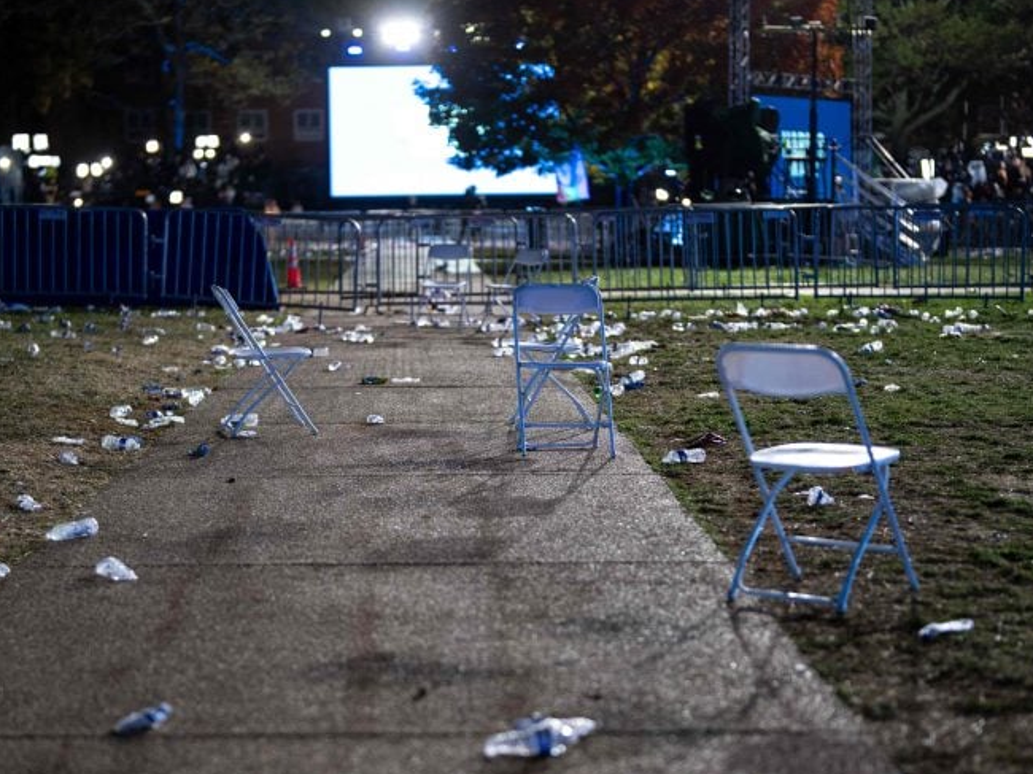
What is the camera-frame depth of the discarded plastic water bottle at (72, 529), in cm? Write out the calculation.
Opposite edges: (45, 538), (98, 524)
Actual span across the view ≈ 24.0 cm
Apparent span = sqrt((98 - 45)^2 + (538 - 524)^2) = 55 px
Focal length ≈ 1940 px
Depth = focal length * actual span / apparent span = 1940 * 24.0 / 55 = 846.5 cm
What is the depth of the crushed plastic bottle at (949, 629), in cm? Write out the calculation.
Opposite edges: (918, 633), (974, 623)
Actual span across the view ≈ 19.1 cm
Apparent span = sqrt((974 - 918)^2 + (633 - 623)^2) = 57 px
Depth = focal length * actual span / apparent span = 1940 * 19.1 / 57 = 650.1 cm
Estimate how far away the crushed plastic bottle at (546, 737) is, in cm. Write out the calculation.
Opposite edges: (488, 738), (586, 736)
Actual span across the view ≈ 26.5 cm
Apparent span = sqrt((586 - 488)^2 + (738 - 736)^2) = 98 px
Depth = focal length * actual span / apparent span = 1940 * 26.5 / 98 = 524.6 cm
